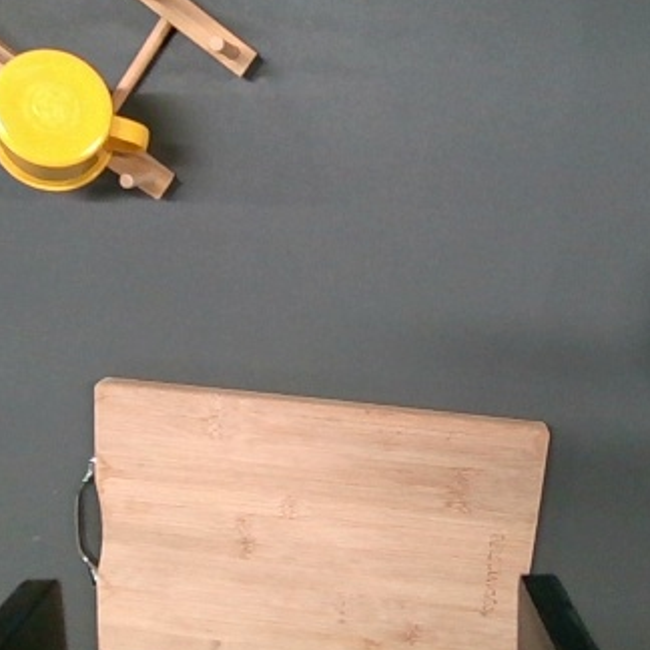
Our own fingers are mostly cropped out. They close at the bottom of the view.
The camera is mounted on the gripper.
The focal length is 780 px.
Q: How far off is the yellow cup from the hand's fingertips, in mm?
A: 360
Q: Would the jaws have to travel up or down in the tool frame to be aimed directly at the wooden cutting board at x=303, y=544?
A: down
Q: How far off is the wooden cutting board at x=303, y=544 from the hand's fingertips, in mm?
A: 427
